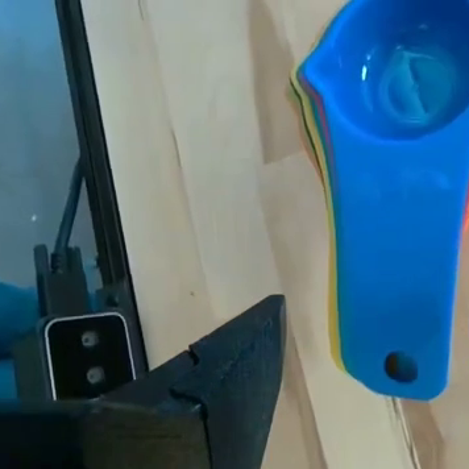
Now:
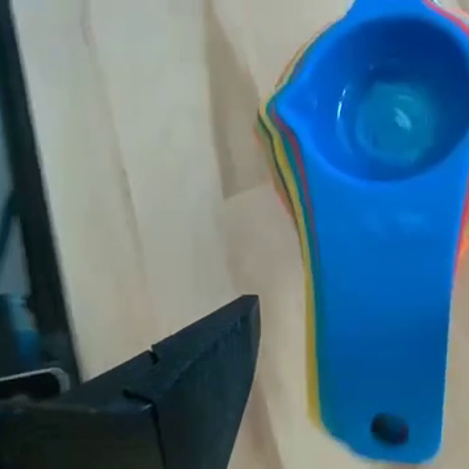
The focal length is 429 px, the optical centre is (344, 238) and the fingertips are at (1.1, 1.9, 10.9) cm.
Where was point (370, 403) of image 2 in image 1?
[384, 343]
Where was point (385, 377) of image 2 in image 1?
[397, 320]
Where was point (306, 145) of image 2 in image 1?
[330, 106]
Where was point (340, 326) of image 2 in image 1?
[357, 273]
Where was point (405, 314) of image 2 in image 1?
[415, 264]
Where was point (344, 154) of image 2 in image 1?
[366, 114]
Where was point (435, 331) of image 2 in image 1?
[441, 282]
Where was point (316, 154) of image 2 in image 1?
[340, 114]
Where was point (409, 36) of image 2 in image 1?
[428, 0]
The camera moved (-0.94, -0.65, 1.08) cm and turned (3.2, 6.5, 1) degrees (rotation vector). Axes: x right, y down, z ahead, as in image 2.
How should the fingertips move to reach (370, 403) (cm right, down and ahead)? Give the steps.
Same point in image 1: (384, 343)
Lens distortion: small
Without the rotation = (384, 343) rotated by (-3.2, -6.5, -1) degrees = (337, 368)
Shift in y = 368 - 403 = -35 px
Pixels from centre = 368 - 238 = 130 px
Depth = (focal length * move down - pixels from centre * move ahead) / shift = (429 * (-0.65) - 130 * 1.08) / (-35) = (-278.85 - 140.4) / (-35) = -419.25 / (-35) = 12.0 cm
Right of the camera = (x - centre x) * depth / focal length = (370 - 344) * 12.0 / 429 = 0.7 cm
Down from the camera = (y - centre y) * depth / focal length = (403 - 238) * 12.0 / 429 = 4.6 cm
Offset = (right, down, depth) - fingertips = (0.7, 4.6, 12.0) - (1.1, 1.9, 10.9) = (-0.4, 2.7, 1.1) cm
Between the fingers? no
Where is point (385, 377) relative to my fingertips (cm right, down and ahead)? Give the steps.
Same point in image 1: (397, 320)
Lens distortion: small
Without the rotation = (397, 320) rotated by (-3.2, -6.5, -1) degrees = (350, 344)
Shift in x = 350 - 385 = -35 px
Pixels from centre = 350 - 344 = 6 px
Depth = (focal length * move right - pixels from centre * move ahead) / shift = (429 * (-0.94) - 6 * 1.08) / (-35) = (-403.26 - 6.48) / (-35) = -409.74 / (-35) = 11.7 cm
Right of the camera = (x - centre x) * depth / focal length = (385 - 344) * 11.7 / 429 = 1.1 cm
Down from the camera = (y - centre y) * depth / focal length = (377 - 238) * 11.7 / 429 = 3.8 cm
Offset = (right, down, depth) - fingertips = (1.1, 3.8, 11.7) - (1.1, 1.9, 10.9) = (0.0, 1.9, 0.8) cm
Between the fingers? no
